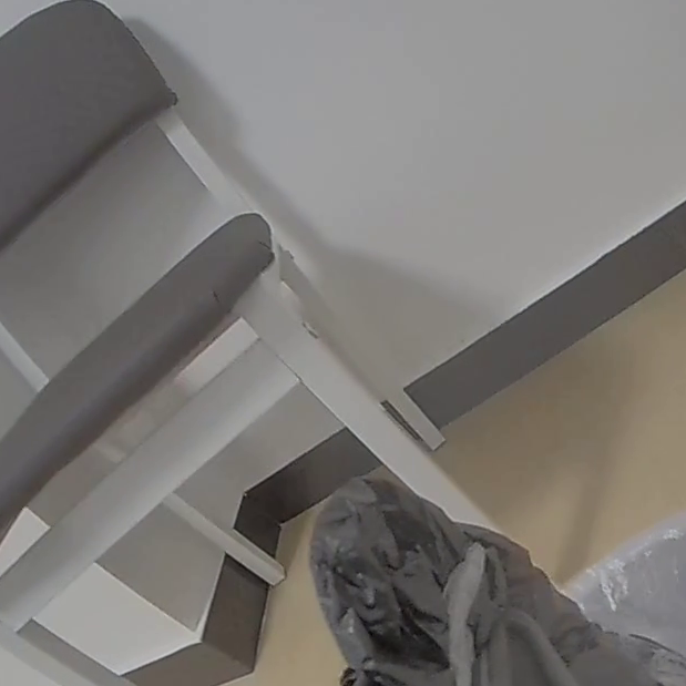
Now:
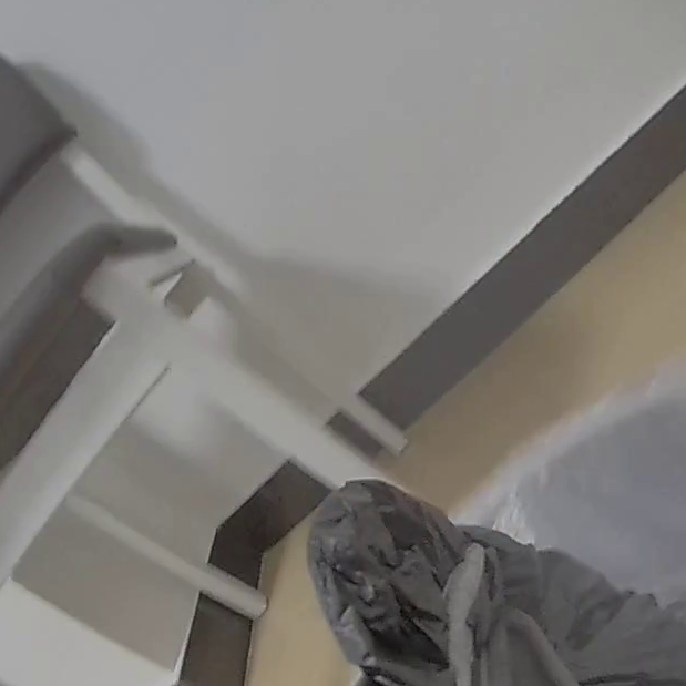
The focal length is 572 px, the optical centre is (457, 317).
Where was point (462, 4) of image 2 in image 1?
[571, 40]
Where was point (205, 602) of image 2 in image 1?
[229, 565]
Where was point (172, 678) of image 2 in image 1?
[193, 637]
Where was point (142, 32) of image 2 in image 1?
[255, 11]
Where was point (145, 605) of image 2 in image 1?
[170, 561]
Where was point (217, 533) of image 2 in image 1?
[243, 500]
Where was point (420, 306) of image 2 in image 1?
[478, 316]
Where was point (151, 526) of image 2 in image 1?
[187, 487]
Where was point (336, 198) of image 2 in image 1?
[418, 204]
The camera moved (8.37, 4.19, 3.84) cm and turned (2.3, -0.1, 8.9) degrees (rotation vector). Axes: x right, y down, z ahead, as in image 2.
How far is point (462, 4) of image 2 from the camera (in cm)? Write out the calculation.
Match in image 1: (571, 40)
Lens distortion: too large to triangulate
Depth ≈ 64.2 cm
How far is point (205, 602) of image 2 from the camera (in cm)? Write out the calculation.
Match in image 1: (229, 565)
Lens distortion: too large to triangulate
Depth ≈ 71.6 cm
